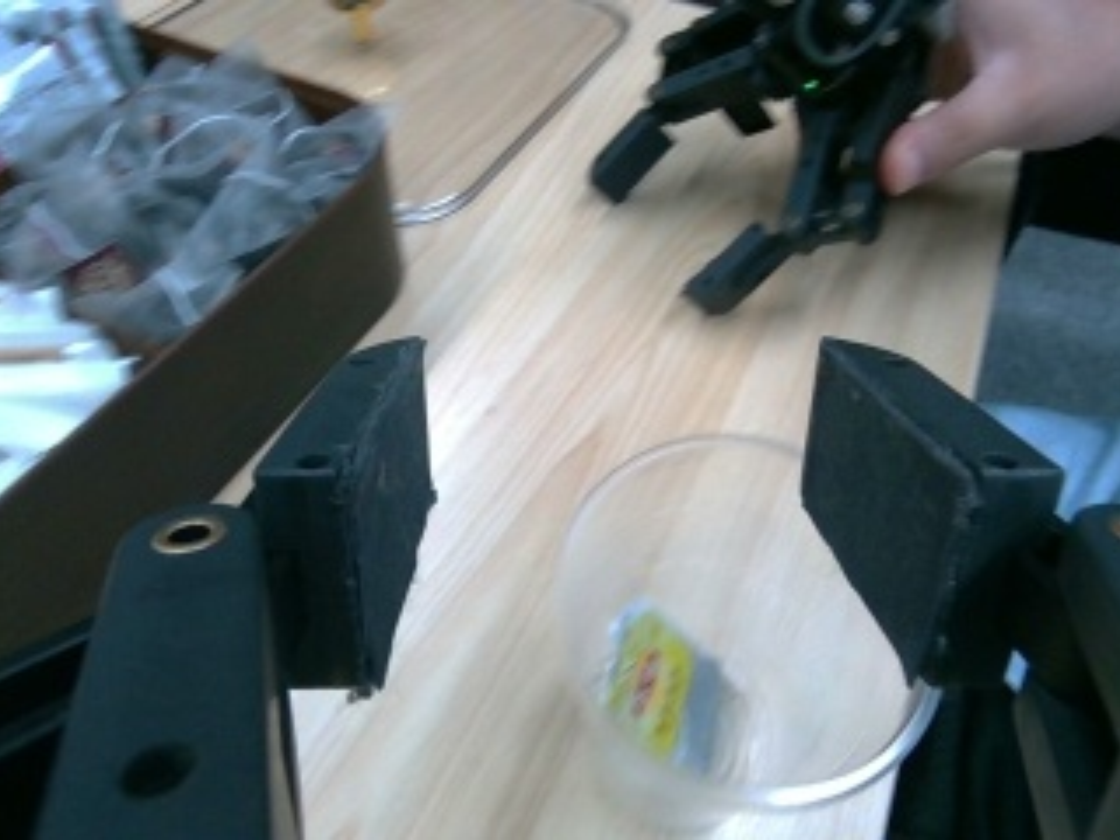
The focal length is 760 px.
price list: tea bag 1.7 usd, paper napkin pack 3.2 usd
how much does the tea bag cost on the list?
1.7 usd
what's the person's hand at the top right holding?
it's holding a black robotic gripper with two fingers.
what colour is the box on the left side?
the box is dark brown.
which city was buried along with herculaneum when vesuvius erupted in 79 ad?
pompeii was buried in that eruption.
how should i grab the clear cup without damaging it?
grip it gently by the sides so the thin wall doesn't bend or crack.
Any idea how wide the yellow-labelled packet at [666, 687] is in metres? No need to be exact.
To grasp the yellow-labelled packet at [666, 687], the gripper must open about 0.03 meters.
